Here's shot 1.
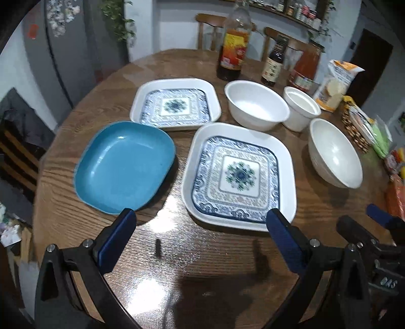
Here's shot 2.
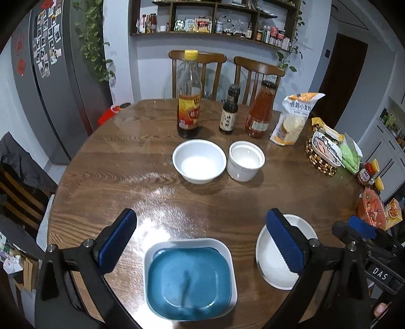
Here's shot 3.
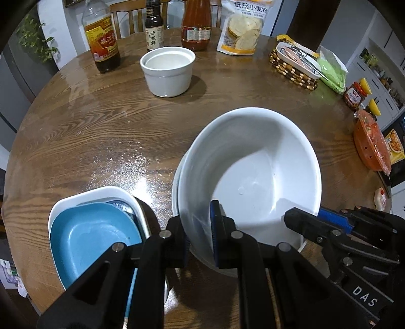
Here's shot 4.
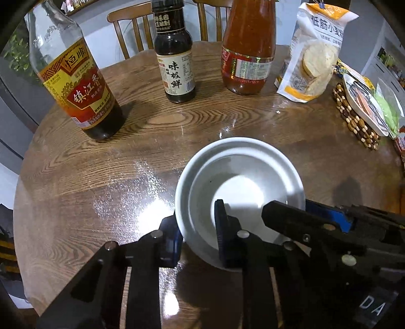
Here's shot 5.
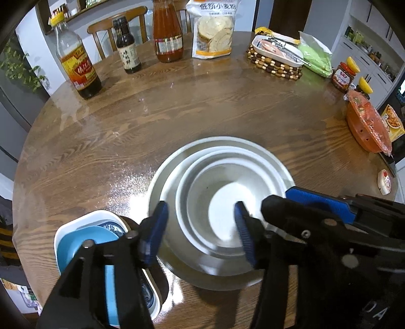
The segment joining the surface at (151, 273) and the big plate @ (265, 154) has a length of 7.2 in.
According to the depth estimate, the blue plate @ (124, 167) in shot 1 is 7.4 in from the camera.
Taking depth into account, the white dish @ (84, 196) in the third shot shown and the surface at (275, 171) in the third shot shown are 8.0 in apart.
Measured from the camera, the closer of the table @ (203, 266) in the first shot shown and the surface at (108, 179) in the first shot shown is the table @ (203, 266) in the first shot shown.
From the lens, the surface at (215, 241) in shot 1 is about 6.2 in away.
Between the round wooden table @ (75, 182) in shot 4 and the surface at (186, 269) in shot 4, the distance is 7.1 in.
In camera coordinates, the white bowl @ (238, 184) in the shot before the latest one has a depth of 5.4 in.
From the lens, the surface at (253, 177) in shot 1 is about 8.0 in away.
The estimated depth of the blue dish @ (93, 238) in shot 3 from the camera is 5.1 in.
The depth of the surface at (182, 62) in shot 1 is 15.1 in.
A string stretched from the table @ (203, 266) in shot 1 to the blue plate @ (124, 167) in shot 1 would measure 6.1 in.
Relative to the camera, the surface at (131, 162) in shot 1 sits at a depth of 7.6 in.
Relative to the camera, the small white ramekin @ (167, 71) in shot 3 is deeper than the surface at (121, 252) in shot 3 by 4.4 in.
